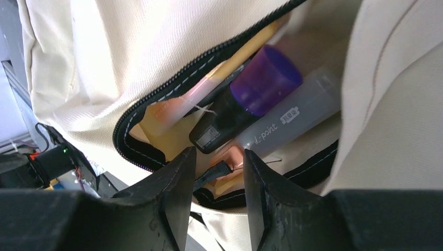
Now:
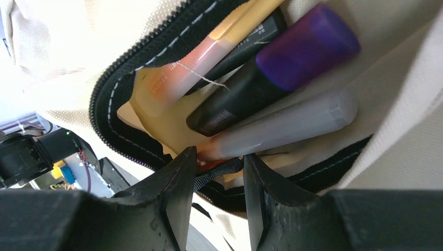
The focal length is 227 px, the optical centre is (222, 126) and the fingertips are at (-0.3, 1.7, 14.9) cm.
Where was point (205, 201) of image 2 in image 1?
[197, 205]
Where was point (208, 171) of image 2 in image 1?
[201, 176]
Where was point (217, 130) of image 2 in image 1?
[210, 147]
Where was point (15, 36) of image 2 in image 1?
[34, 67]
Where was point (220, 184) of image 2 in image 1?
[210, 191]
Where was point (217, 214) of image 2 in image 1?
[210, 220]
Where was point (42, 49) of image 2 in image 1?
[57, 79]
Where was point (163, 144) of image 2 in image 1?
[166, 154]
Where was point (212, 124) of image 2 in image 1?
[206, 140]
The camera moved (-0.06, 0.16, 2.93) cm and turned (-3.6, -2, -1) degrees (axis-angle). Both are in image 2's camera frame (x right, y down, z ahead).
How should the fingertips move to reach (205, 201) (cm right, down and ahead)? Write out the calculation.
Match in image 1: (197, 205)
Lens distortion: small, but the parallax is too slight for a reliable depth
Depth ≈ 14.2 cm
Right of the camera = (x - centre x) · depth / focal length = (205 - 222) · 14.2 / 227 = -1.1 cm
Down from the camera = (y - centre y) · depth / focal length = (201 - 126) · 14.2 / 227 = 4.7 cm
Offset = (right, down, depth) - fingertips = (-1.1, 4.7, 14.2) - (-0.3, 1.7, 14.9) = (-0.8, 3.0, -0.7) cm
Between the fingers? maybe
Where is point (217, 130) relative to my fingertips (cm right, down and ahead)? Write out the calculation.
Match in image 1: (210, 147)
Lens distortion: small
With the camera's turn undone = (210, 147) rotated by (3.6, 2, 1) degrees = (218, 133)
Shift in y = 133 - 130 = 3 px, too small to triangulate
Depth ≈ 13.7 cm
Right of the camera = (x - centre x) · depth / focal length = (217 - 222) · 13.7 / 227 = -0.3 cm
Down from the camera = (y - centre y) · depth / focal length = (130 - 126) · 13.7 / 227 = 0.2 cm
Offset = (right, down, depth) - fingertips = (-0.3, 0.2, 13.7) - (-0.3, 1.7, 14.9) = (0.0, -1.5, -1.2) cm
Between the fingers? no
